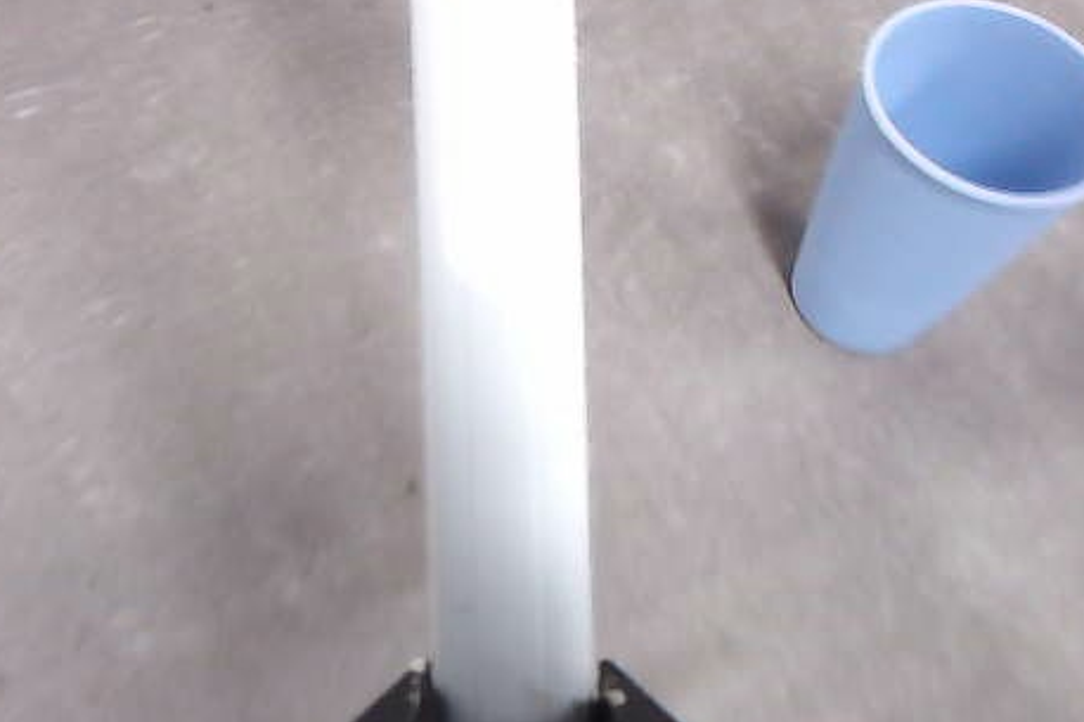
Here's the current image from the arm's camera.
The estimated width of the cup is seventy-six millimetres.
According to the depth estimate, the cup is three hundred eighty-two millimetres from the camera.
